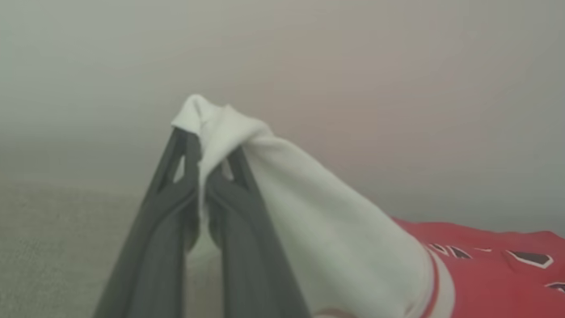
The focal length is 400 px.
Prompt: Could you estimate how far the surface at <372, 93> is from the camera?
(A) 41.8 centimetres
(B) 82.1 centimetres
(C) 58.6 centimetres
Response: A

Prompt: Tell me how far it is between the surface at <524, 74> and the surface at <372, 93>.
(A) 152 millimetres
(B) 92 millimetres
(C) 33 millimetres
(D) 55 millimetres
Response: A

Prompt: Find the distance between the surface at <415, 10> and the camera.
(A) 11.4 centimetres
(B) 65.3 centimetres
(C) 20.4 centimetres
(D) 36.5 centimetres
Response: D

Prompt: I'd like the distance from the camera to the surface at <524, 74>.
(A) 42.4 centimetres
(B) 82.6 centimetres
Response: A

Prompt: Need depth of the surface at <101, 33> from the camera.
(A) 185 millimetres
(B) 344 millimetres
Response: B

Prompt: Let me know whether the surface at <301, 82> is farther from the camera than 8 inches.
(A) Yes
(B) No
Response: A

